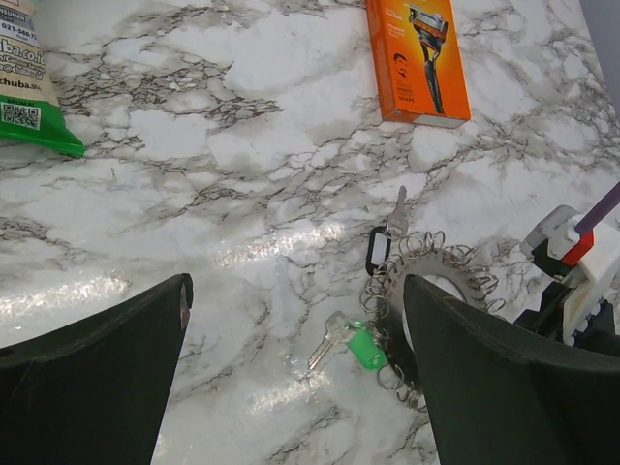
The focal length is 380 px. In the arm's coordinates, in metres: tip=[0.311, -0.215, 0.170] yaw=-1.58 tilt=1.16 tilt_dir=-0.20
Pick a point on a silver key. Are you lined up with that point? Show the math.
Silver key: at (339, 326)
Going straight down, the gripper lands at: (220, 307)
Error right in the image ≈ 0.100 m
Error up in the image ≈ -0.014 m
Image right, in the arm's axes = (cos(yaw), sin(yaw)) = (cos(-1.58), sin(-1.58)) = (-0.009, -1.000)
Image up, in the arm's axes = (-sin(yaw), cos(yaw)) = (1.000, -0.009)
Move = error right × image right + error up × image up = 0.100 × (-0.009, -1.000) + (-0.014) × (1.000, -0.009) = (-0.015, -0.100) m
Goal = tip + move = (0.311, -0.215) + (-0.015, -0.100) = (0.296, -0.315) m
Length of the move = √((-0.015)² + (-0.100)²) = 0.101 m
Lined up (within 0.02 m)? 0.101 ≥ 0.02, so no
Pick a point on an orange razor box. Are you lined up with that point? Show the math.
Orange razor box: at (418, 68)
Going straight down, the gripper lands at: (220, 307)
Error right in the image ≈ 0.181 m
Error up in the image ≈ 0.244 m
Image right, in the arm's axes = (cos(yaw), sin(yaw)) = (cos(-1.58), sin(-1.58)) = (-0.009, -1.000)
Image up, in the arm's axes = (-sin(yaw), cos(yaw)) = (1.000, -0.009)
Move = error right × image right + error up × image up = 0.181 × (-0.009, -1.000) + 0.244 × (1.000, -0.009) = (0.242, -0.183) m
Goal = tip + move = (0.311, -0.215) + (0.242, -0.183) = (0.553, -0.398) m
Length of the move = √(0.242² + (-0.183)²) = 0.303 m
Lined up (within 0.02 m)? 0.303 ≥ 0.02, so no
